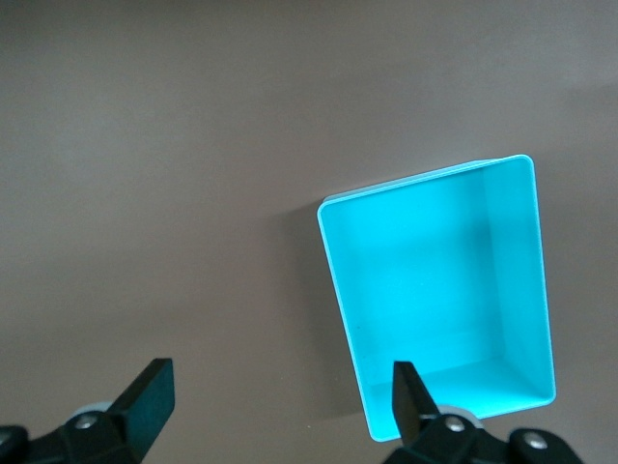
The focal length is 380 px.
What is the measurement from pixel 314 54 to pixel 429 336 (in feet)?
1.388

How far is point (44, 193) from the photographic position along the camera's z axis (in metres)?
0.493

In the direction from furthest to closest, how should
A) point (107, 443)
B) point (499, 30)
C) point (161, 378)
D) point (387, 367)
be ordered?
point (387, 367) > point (499, 30) > point (161, 378) > point (107, 443)

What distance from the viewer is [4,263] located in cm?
51.4

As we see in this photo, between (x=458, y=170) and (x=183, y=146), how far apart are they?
1.115 feet

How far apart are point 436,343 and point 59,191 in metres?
0.571

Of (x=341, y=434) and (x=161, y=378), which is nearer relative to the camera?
(x=161, y=378)

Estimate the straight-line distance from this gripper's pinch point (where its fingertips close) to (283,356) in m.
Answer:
0.413

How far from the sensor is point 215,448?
592mm

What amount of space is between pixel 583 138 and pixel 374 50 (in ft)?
0.995

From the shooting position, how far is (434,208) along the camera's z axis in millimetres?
509

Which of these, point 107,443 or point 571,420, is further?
point 571,420

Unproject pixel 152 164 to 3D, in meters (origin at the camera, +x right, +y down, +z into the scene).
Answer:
(-0.209, -0.090, 0.488)

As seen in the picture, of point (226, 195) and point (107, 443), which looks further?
point (226, 195)

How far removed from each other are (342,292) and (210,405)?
27.2 centimetres

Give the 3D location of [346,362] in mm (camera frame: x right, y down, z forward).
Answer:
(52, 195, 562)

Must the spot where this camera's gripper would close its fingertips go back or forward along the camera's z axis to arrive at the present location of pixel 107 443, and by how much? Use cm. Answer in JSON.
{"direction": "back", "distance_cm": 6.6}

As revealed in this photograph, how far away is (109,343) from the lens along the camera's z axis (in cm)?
54.5

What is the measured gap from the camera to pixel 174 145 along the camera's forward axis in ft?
1.585

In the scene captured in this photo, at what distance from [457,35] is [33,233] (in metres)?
0.614

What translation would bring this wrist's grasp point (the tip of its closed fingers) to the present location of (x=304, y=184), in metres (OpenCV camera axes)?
(0.002, -0.125, 0.335)

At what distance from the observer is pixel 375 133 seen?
485 millimetres

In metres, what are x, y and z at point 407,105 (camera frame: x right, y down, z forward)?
(0.124, -0.164, 0.478)

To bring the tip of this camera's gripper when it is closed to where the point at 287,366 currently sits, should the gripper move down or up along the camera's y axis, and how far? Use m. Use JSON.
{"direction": "down", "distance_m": 0.141}

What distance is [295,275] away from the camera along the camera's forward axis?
0.528 meters

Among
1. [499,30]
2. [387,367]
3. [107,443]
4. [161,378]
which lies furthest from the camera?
[387,367]

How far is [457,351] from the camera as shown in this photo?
56.0 cm
